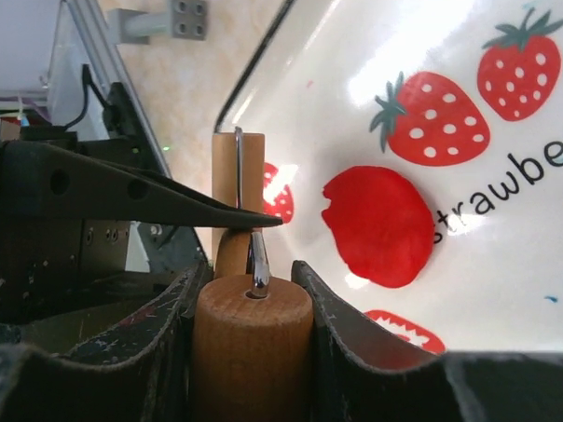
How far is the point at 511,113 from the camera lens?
18.1cm

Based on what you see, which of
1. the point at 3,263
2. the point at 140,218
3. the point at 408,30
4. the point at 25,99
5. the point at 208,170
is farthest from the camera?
the point at 25,99

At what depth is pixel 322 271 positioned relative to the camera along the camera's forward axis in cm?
28.4

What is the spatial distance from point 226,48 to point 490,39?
0.204m

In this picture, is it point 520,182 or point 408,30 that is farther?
point 408,30

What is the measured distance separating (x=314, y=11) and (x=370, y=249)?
14.9 centimetres

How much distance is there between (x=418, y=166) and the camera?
8.57 inches

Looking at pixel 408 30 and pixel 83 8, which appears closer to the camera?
pixel 408 30

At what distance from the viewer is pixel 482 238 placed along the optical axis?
20.0 centimetres

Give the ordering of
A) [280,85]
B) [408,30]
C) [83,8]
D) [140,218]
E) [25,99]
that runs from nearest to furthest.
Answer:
[140,218] < [408,30] < [280,85] < [83,8] < [25,99]

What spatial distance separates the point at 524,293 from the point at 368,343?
15.0cm

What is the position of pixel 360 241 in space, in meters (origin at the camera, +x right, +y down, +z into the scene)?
(0.048, 0.019, 0.248)

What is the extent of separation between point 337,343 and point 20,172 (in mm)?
100

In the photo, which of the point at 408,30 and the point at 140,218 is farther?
the point at 408,30

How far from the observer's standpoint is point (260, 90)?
0.298 meters

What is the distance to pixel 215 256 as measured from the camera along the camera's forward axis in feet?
0.604

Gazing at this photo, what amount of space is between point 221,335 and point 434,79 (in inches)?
6.94

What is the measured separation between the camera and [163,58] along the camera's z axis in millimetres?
395

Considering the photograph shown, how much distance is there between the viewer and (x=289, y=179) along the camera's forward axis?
0.292m

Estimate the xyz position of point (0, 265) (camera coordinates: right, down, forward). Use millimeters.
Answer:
(-84, 16, 116)

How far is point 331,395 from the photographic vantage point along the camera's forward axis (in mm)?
32

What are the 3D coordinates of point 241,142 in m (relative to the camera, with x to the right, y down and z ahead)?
(-0.020, -0.034, 0.199)
